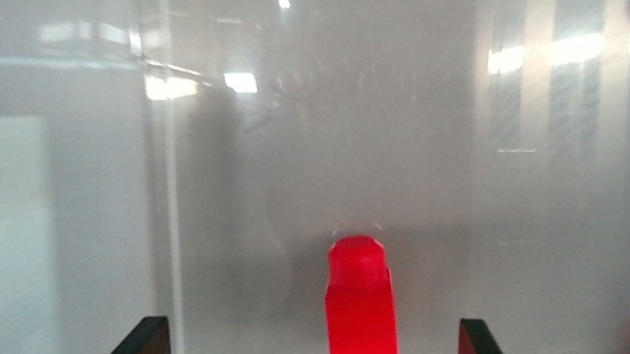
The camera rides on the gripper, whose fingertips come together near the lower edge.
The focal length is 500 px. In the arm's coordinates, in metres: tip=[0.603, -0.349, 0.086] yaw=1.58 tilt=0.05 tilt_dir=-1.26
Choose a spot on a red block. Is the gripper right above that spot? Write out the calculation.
Red block: at (359, 302)
Spot straight below the gripper: (328, 288)
Error right in the image ≈ 0.014 m
Error up in the image ≈ -0.005 m
Image right, in the arm's axes = (cos(yaw), sin(yaw)) = (cos(1.58), sin(1.58)) = (-0.009, 1.000)
Image up, in the arm's axes = (-sin(yaw), cos(yaw)) = (-1.000, -0.009)
Move = error right × image right + error up × image up = 0.014 × (-0.009, 1.000) + (-0.005) × (-1.000, -0.009) = (0.005, 0.014) m
Goal = tip + move = (0.603, -0.349) + (0.005, 0.014) = (0.608, -0.335) m
Length of the move = √(0.005² + 0.014²) = 0.015 m
Lined up (within 0.02 m)? 0.015 < 0.02, so yes
